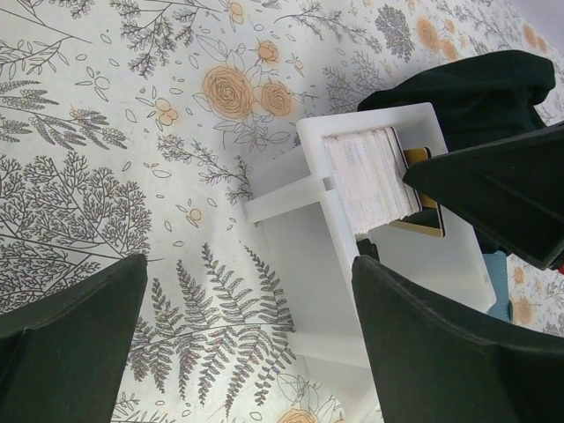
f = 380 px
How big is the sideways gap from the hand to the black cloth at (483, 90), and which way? Measured sideways from the fingers, the position of the black cloth at (483, 90) is 179 millimeters right.
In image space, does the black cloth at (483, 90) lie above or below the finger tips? In the image, the black cloth at (483, 90) is above the finger tips.
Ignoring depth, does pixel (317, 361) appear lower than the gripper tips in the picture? Yes.
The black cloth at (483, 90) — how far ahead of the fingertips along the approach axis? Counting only the direction the gripper points, the black cloth at (483, 90) is ahead of the jaw tips by 181 millimeters.
